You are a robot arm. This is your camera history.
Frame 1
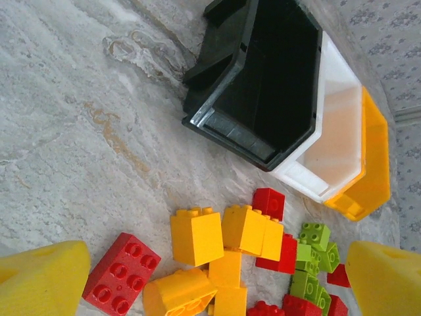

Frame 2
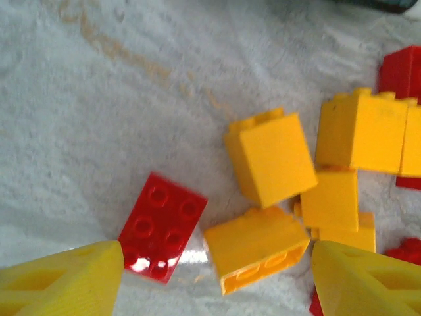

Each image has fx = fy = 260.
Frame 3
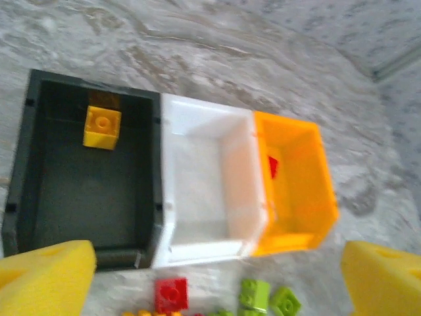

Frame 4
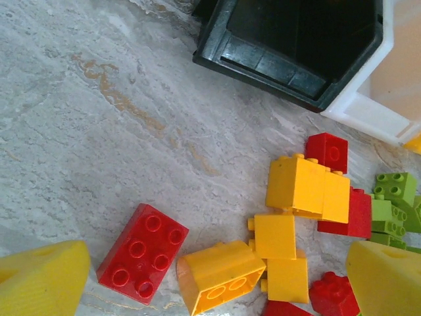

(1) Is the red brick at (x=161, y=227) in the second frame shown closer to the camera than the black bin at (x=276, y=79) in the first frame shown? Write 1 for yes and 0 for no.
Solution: 1
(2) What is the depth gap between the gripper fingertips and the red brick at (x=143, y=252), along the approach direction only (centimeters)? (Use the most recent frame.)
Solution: 3.7
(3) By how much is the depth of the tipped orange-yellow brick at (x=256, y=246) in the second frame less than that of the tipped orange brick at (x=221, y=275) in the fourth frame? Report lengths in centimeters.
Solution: 2.8
